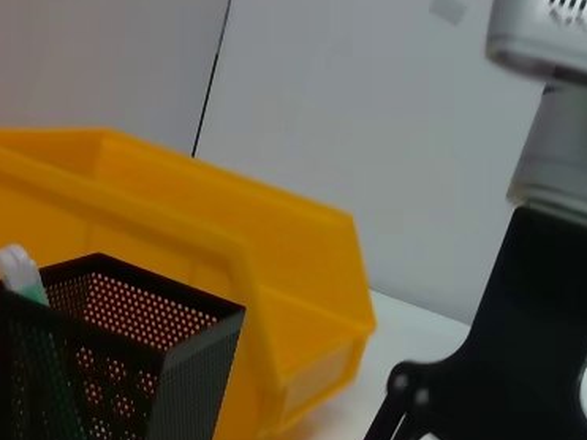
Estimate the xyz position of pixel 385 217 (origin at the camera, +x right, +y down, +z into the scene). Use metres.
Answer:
(0.086, -0.002, 0.902)

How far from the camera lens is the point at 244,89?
3.099 feet

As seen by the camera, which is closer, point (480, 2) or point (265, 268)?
point (265, 268)

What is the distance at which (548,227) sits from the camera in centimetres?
34.2

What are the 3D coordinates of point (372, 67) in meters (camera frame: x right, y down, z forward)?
(0.073, -0.141, 0.890)

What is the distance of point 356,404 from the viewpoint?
60.4 centimetres

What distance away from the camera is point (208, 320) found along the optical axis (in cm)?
39.4

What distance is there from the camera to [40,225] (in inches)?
19.58

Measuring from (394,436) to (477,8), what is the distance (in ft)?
1.85

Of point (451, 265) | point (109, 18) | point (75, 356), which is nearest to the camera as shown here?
point (75, 356)

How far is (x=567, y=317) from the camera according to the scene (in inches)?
13.45

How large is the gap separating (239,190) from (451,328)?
0.30 m

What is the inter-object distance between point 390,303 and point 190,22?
12.20 inches

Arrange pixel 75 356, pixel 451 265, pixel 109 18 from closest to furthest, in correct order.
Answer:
pixel 75 356 < pixel 109 18 < pixel 451 265

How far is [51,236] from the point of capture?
19.53 inches

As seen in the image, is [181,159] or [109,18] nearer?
[181,159]

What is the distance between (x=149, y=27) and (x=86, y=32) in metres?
0.10

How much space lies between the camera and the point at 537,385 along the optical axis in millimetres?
345

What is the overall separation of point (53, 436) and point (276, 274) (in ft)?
0.84

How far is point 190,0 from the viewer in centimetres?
87.1

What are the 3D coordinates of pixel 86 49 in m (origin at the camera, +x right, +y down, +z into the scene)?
(-0.155, -0.128, 0.737)

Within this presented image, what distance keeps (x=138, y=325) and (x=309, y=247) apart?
187mm
